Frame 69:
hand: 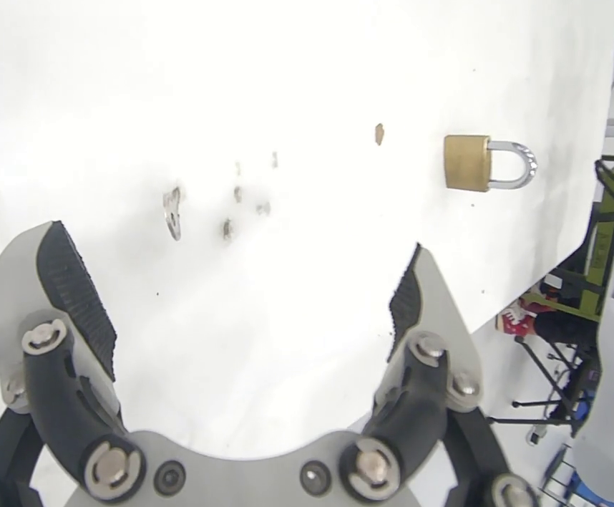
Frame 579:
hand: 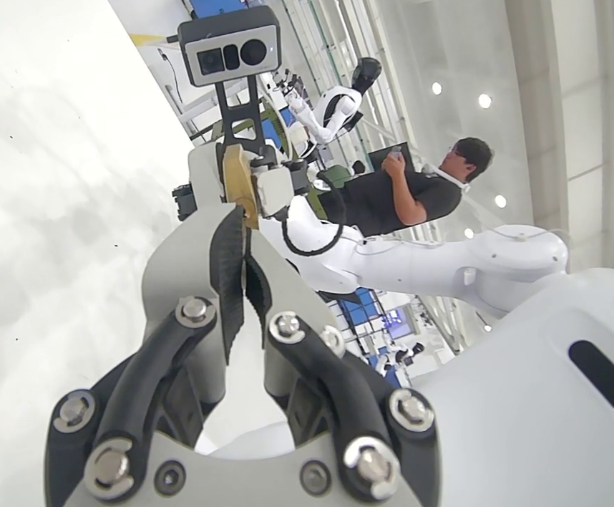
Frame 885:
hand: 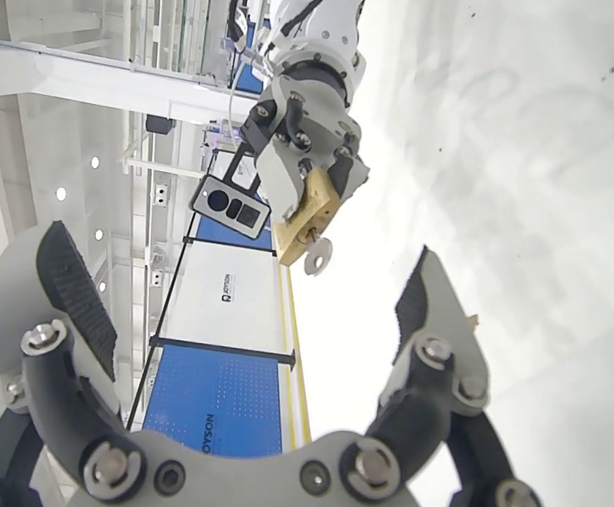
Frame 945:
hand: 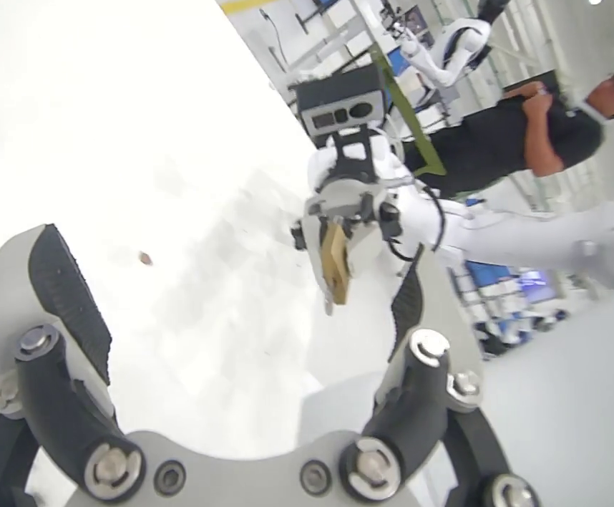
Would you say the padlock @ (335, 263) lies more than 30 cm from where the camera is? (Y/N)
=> N
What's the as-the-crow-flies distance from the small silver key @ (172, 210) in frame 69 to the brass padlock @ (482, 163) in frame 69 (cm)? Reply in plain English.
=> About 23.9 cm, straight-line.
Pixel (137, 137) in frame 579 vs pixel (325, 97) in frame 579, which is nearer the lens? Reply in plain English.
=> Looks like pixel (137, 137) in frame 579.
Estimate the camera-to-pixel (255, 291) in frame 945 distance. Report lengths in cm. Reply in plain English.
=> Estimated at 39.8 cm.
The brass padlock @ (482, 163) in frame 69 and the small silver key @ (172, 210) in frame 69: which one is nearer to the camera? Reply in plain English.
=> the small silver key
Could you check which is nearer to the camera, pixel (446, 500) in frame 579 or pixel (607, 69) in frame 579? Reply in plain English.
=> The nearer one is pixel (446, 500) in frame 579.
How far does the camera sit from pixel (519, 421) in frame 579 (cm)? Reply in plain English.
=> Approximately 32.7 cm.
